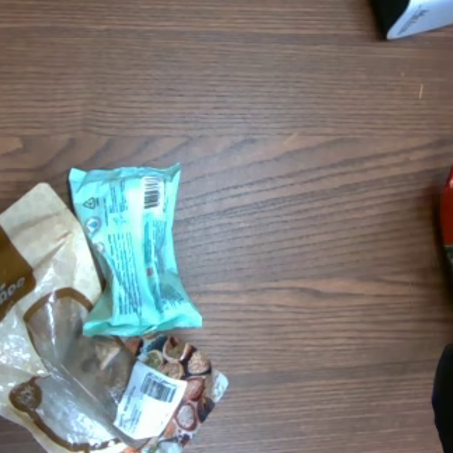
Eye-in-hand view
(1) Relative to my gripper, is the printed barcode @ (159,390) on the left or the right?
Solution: Left
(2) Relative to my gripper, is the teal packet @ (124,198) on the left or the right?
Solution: Left
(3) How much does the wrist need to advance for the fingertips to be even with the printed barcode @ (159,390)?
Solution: ~15cm
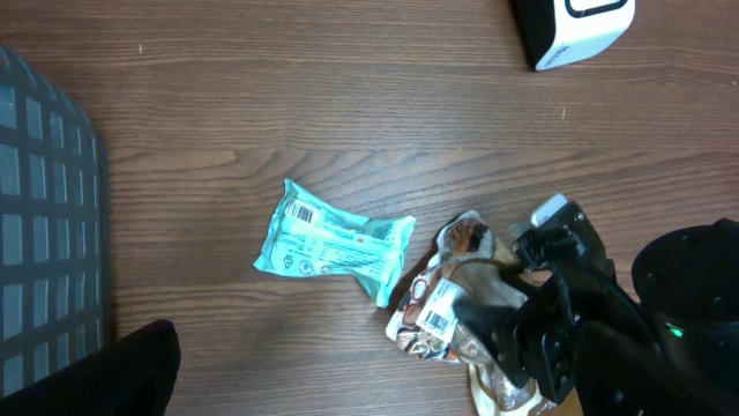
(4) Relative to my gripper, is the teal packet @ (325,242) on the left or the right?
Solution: Left
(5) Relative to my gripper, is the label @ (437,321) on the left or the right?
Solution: Right
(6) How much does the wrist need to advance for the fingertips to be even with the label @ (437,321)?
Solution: ~19cm
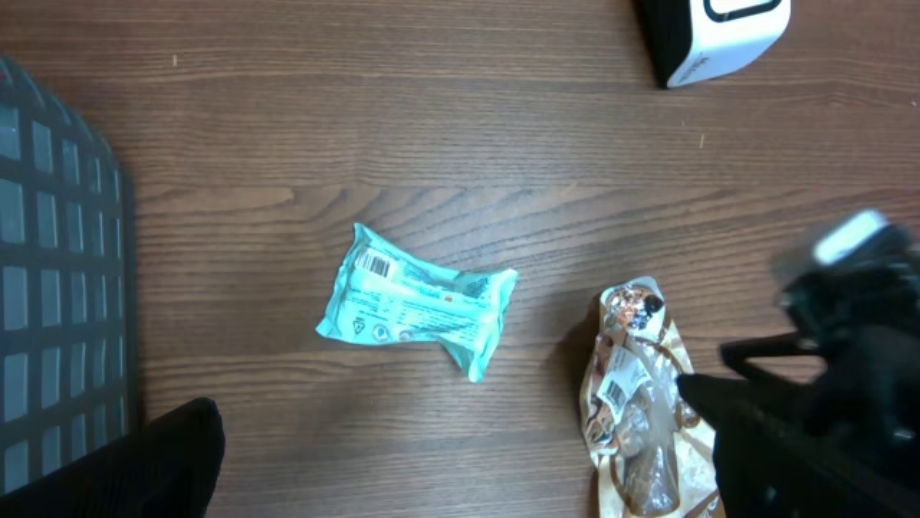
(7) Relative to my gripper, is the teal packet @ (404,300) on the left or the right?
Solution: Left
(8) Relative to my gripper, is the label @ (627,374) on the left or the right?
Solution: Right
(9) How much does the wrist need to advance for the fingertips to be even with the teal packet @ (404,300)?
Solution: ~21cm
